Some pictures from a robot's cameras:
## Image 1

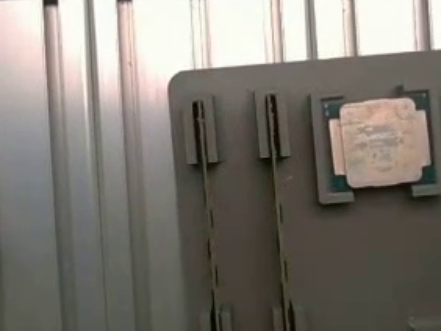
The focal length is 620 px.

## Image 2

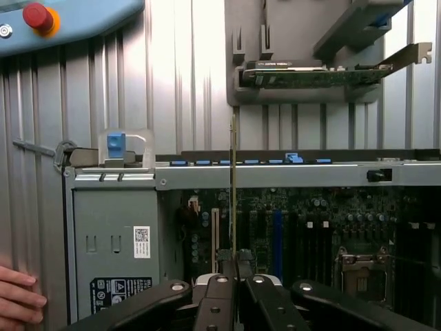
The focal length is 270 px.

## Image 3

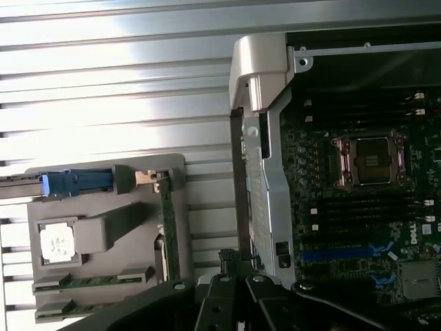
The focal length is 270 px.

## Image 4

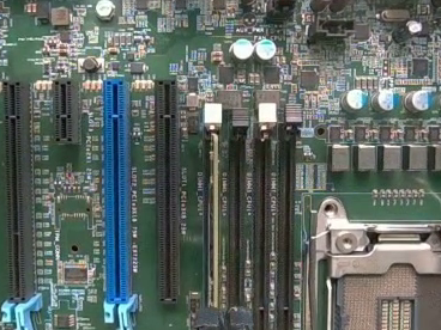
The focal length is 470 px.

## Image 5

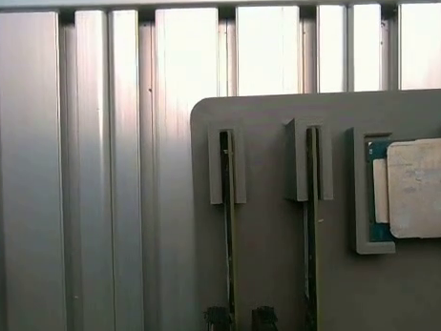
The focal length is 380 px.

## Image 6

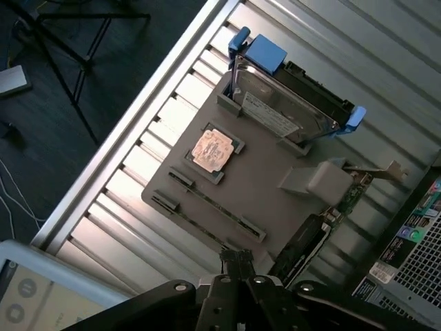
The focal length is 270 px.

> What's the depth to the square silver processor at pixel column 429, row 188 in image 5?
approx. 16.4 centimetres
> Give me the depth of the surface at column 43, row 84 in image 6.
approx. 120.9 centimetres
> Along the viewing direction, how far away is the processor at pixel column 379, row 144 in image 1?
approx. 30.6 centimetres
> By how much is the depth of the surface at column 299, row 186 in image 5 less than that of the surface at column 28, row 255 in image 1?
17.7 centimetres
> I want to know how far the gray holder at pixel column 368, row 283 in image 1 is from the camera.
approx. 32.0 centimetres
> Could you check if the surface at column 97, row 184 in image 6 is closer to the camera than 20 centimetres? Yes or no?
no
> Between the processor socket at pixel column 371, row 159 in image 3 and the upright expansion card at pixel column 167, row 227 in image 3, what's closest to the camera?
the upright expansion card
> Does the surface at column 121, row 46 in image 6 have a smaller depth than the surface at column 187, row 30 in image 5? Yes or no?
no
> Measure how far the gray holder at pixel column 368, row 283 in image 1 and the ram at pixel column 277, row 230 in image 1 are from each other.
approx. 5.5 centimetres
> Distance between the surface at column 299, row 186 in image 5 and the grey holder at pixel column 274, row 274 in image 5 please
approx. 4.8 centimetres
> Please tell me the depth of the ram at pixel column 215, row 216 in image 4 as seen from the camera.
approx. 19.3 centimetres
